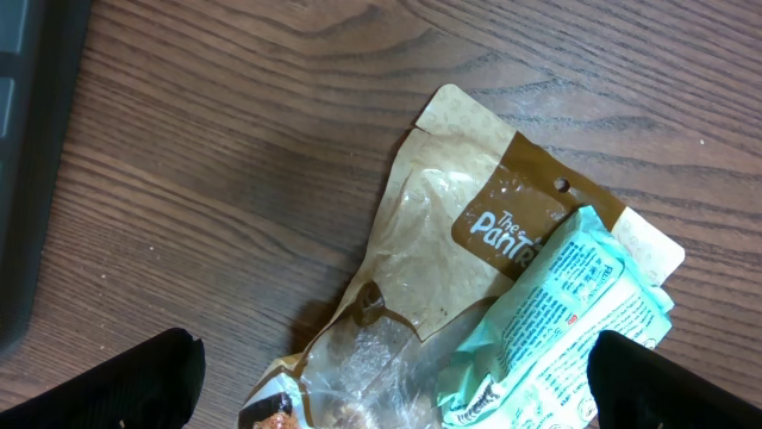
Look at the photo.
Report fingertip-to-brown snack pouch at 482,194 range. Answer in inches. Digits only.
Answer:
4.3
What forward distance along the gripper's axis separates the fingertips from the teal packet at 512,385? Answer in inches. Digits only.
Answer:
2.0
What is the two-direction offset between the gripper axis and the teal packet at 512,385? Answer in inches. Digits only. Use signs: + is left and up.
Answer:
(-2.3, -2.8)
